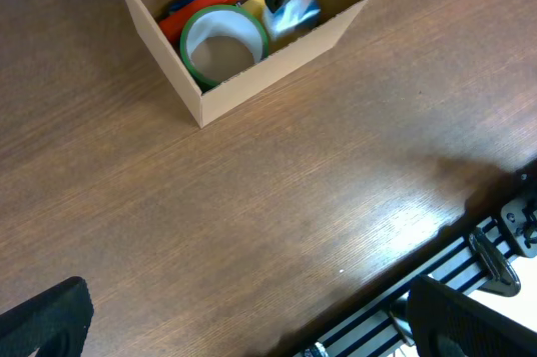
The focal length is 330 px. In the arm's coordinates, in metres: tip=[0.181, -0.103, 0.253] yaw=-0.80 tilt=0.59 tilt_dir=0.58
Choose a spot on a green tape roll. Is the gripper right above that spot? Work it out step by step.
Green tape roll: pixel (222, 21)
Spot straight below the gripper: (221, 237)
Error right in the picture ≈ -0.004 m
Error up in the picture ≈ 0.228 m
Picture right, in the arm's axes = (cos(yaw), sin(yaw)) = (cos(-0.80), sin(-0.80)) = (0.697, -0.717)
Picture up, in the arm's axes = (-sin(yaw), cos(yaw)) = (0.717, 0.697)
Move = error right × picture right + error up × picture up = -0.004 × (0.697, -0.717) + 0.228 × (0.717, 0.697) = (0.161, 0.162) m
New position = tip + move = (0.181, -0.103) + (0.161, 0.162) = (0.342, 0.059) m
Distance to move = √(0.161² + 0.162²) = 0.228 m
Lined up (within 0.02 m)? 0.228 ≥ 0.02, so no
